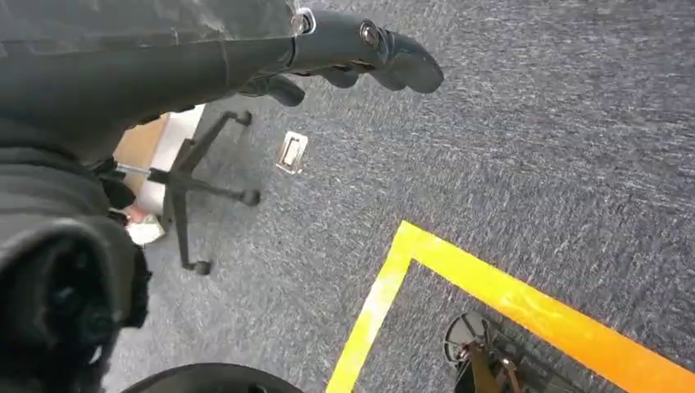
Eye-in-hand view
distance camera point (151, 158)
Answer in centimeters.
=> 117.9 cm
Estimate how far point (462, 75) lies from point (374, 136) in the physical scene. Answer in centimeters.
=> 19.0 cm
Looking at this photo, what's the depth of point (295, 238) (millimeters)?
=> 771 mm
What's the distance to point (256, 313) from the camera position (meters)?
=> 0.817 m
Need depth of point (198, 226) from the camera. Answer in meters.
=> 1.050 m
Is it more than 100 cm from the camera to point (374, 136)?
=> no
